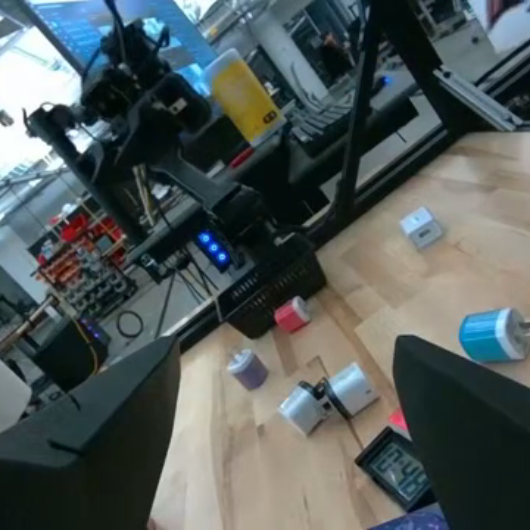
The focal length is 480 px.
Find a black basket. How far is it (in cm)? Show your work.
Position in the image: (286, 277)
Edges: (230, 323), (314, 255)
Size in the image = √((314 − 230)² + (323 − 255)²) = 108 px
Real size ≈ 14.1 cm
Depth = focal length × real size / size in the image = 480 × 14.1 / 108 = 62.7 cm
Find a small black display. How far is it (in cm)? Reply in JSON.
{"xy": [386, 461], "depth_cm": 30.5}
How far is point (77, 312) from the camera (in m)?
4.160
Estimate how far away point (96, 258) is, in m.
4.121
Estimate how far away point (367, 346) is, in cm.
44.7
